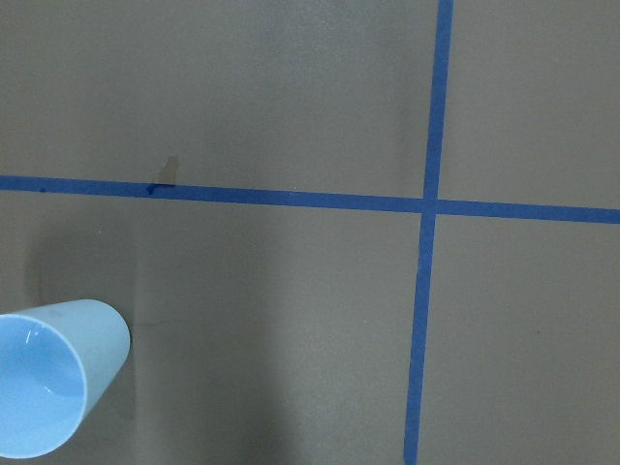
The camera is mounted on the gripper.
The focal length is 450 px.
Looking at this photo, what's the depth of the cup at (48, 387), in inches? 11.5 inches.
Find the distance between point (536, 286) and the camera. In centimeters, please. 30.9 centimeters.
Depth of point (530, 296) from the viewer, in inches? 12.2 inches.
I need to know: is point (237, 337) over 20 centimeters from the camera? Yes.
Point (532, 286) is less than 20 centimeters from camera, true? No.
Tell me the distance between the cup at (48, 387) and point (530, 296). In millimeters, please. 330 millimeters.
